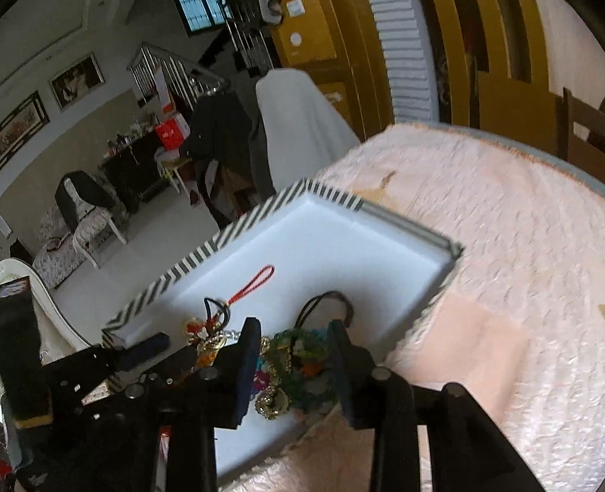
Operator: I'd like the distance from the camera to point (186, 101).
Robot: 219.7 centimeters
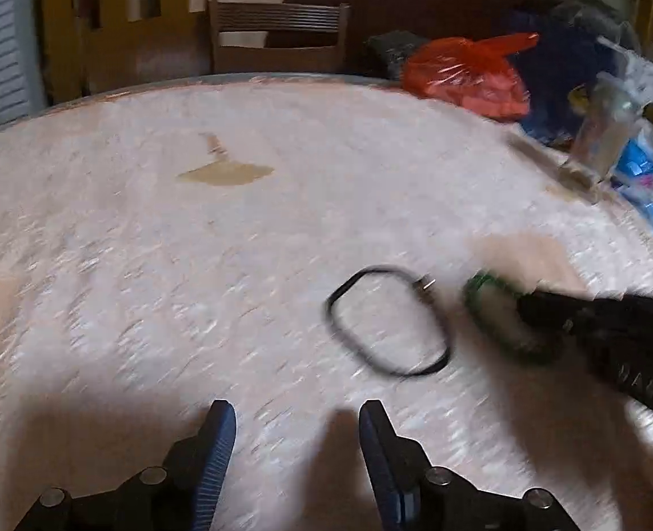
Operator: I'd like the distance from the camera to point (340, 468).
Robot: 11.1 centimeters
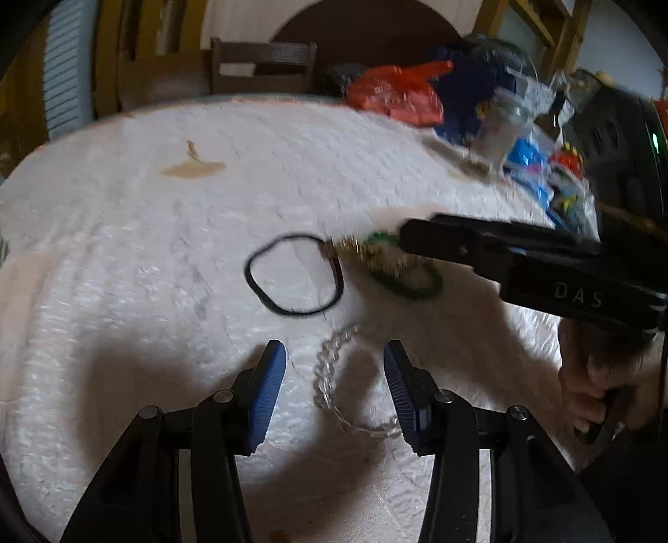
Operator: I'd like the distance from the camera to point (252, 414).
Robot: 6.9 centimeters
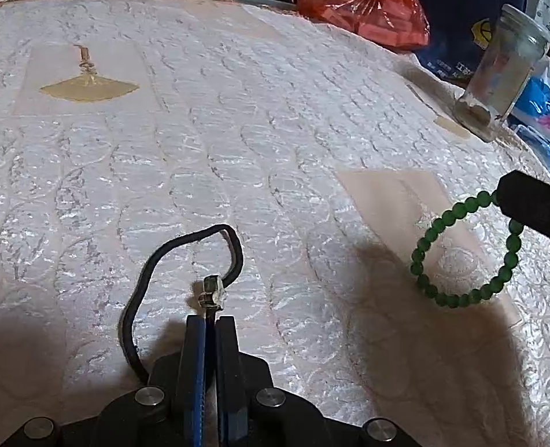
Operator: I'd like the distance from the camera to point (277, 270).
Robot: 15.8 centimeters
